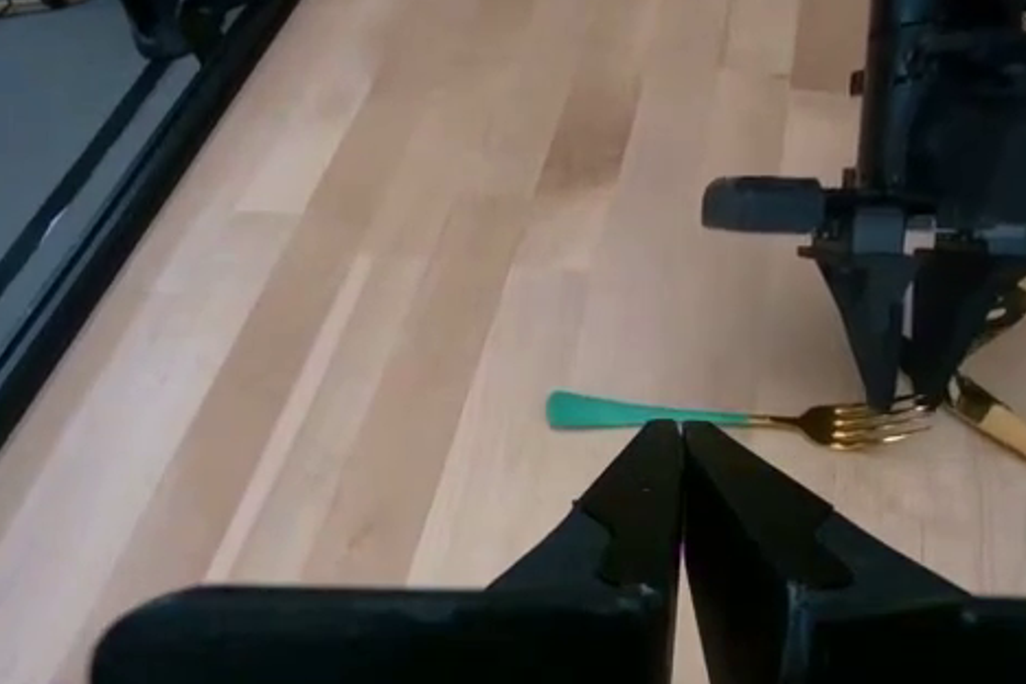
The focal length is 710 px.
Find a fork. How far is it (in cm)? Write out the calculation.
Location: (845, 426)
Opposite edges: (546, 417), (928, 422)
Apparent size = sqrt((928 - 546)^2 + (422 - 417)^2) = 382 px
True size: about 17.7 cm
Depth = focal length * true size / apparent size = 710 * 17.7 / 382 = 32.9 cm
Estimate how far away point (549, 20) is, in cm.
51.2
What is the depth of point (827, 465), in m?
0.319
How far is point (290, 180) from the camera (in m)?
0.453
